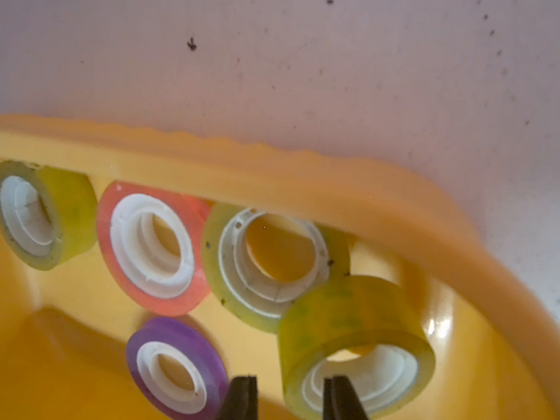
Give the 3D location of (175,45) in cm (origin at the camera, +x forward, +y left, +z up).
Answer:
(12.8, 3.7, 5.5)

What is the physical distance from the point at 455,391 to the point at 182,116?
137 millimetres

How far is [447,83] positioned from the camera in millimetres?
96

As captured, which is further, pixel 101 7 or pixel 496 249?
pixel 101 7

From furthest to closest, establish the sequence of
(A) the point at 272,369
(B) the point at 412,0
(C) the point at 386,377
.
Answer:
(A) the point at 272,369 → (C) the point at 386,377 → (B) the point at 412,0

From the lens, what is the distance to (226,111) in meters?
0.13

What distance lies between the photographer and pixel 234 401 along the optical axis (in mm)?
85

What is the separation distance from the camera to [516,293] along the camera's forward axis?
44mm

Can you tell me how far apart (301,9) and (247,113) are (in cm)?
3.6

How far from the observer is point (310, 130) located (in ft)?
0.38

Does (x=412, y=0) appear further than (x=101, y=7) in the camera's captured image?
No

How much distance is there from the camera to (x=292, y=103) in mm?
117

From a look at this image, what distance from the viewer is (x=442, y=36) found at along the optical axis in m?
0.09

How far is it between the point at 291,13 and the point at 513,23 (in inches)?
2.41

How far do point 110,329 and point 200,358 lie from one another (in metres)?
0.07

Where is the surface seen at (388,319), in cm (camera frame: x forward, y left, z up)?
(10.4, -3.2, -3.0)

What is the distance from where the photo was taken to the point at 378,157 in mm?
110

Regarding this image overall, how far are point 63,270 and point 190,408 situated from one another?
0.10 meters

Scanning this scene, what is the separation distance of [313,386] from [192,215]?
0.223 ft

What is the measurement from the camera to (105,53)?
143 mm

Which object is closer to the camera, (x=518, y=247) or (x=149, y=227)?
(x=518, y=247)

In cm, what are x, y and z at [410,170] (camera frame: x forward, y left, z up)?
(10.7, -4.0, 1.2)

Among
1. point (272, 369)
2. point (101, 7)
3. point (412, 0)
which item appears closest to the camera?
point (412, 0)
